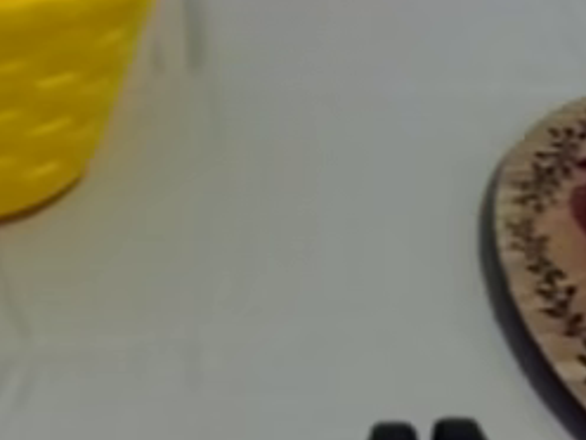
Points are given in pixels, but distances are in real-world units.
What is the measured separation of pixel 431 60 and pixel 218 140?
0.158 meters

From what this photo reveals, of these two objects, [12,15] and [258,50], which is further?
[258,50]

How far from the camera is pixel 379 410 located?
351mm

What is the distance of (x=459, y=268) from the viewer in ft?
1.376

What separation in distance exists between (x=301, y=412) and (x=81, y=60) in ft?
0.528

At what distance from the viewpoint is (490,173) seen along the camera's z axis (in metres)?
0.474

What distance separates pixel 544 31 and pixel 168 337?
0.368 m

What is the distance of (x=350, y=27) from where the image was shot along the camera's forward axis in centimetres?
56.5

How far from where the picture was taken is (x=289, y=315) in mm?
384

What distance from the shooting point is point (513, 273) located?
1.320 ft

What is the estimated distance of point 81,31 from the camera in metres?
0.336

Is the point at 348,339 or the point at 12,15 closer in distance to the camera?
the point at 12,15

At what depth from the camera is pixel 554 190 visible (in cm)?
45.4

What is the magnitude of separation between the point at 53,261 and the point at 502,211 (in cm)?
21.0

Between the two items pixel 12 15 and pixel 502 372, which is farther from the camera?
pixel 502 372

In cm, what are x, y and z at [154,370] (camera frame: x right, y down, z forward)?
(-5.4, 5.8, 35.2)

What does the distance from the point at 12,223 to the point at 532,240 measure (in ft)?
0.793

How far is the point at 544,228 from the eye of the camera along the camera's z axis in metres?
0.431

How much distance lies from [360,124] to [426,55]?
0.089 m

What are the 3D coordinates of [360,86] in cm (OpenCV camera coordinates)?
(3.8, -7.6, 51.9)

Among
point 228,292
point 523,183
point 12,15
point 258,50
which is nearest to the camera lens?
point 12,15

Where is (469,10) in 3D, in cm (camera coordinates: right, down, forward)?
(11.7, -14.3, 60.5)

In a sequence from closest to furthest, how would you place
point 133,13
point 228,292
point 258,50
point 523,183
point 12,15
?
point 12,15 → point 133,13 → point 228,292 → point 523,183 → point 258,50
